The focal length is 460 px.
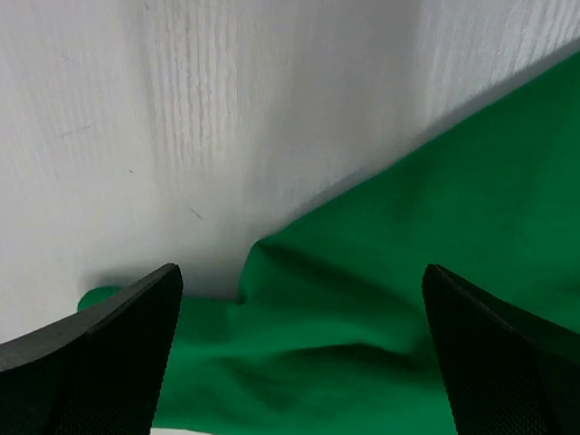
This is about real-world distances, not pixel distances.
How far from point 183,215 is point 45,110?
0.063 meters

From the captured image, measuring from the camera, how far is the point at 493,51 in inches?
5.25

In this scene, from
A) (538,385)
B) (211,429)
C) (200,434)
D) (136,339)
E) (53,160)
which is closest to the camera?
(538,385)

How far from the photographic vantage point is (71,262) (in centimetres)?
21.4

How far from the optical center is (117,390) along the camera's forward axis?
10.2cm

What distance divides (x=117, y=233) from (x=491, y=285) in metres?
0.155

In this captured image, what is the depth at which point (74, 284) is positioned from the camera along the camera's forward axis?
0.729 feet

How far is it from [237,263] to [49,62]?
0.102 m

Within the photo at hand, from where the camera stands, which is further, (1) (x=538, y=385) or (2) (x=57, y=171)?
(2) (x=57, y=171)

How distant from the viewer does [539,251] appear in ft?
0.528

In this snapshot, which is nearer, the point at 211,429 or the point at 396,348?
the point at 396,348

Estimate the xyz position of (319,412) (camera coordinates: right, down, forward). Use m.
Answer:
(0.012, 0.080, 0.186)

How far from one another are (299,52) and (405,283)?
94mm

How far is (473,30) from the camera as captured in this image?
131mm

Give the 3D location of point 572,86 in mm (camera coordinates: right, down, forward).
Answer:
(84, -39, 131)

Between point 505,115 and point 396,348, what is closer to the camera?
point 505,115

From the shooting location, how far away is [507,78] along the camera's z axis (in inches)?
5.38

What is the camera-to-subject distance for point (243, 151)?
16.6 cm

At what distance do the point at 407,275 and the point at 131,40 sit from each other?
129mm

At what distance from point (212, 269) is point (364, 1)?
0.402 feet

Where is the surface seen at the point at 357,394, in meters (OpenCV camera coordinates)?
(0.027, 0.071, 0.180)

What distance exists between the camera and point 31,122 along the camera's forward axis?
0.176m

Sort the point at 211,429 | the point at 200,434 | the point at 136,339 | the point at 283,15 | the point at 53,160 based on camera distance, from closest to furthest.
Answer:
the point at 136,339 < the point at 283,15 < the point at 53,160 < the point at 211,429 < the point at 200,434
